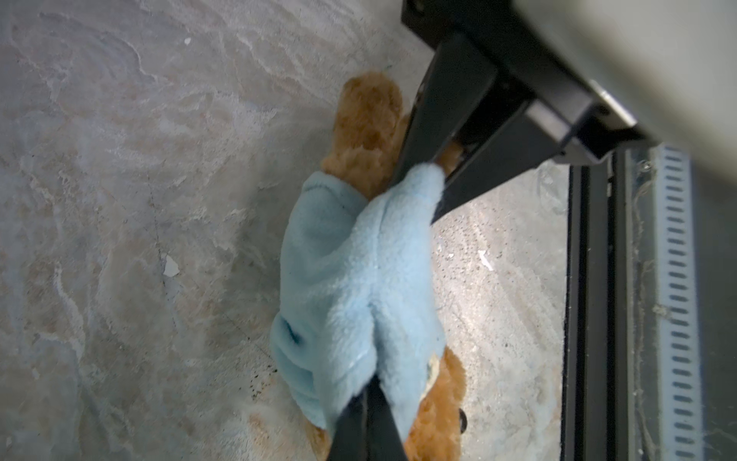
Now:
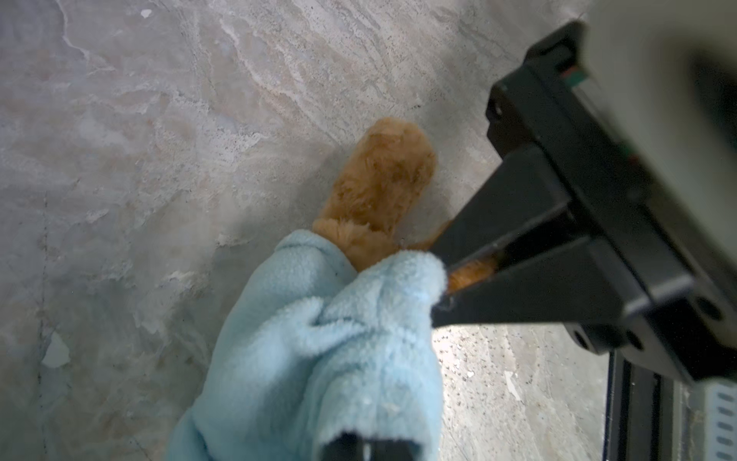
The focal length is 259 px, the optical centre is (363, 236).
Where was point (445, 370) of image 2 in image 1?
[430, 254]
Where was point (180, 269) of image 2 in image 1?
[237, 207]
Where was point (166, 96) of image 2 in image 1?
[209, 95]
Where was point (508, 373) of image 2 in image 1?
[481, 252]
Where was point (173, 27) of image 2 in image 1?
[207, 46]
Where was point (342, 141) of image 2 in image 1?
[335, 103]
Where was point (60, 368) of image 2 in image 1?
[175, 276]
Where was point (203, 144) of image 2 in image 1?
[239, 123]
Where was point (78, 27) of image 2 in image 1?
[147, 60]
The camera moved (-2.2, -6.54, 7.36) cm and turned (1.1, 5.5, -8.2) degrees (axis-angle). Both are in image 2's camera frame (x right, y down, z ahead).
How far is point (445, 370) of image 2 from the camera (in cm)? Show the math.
In image 1: (430, 254)
Lens distortion: small, but non-square pixels can throw off triangulation
Depth by eye ~ 19.7 cm
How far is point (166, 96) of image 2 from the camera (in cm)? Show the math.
In image 1: (209, 95)
Lens distortion: small, but non-square pixels can throw off triangulation
Depth by eye ~ 20.4 cm
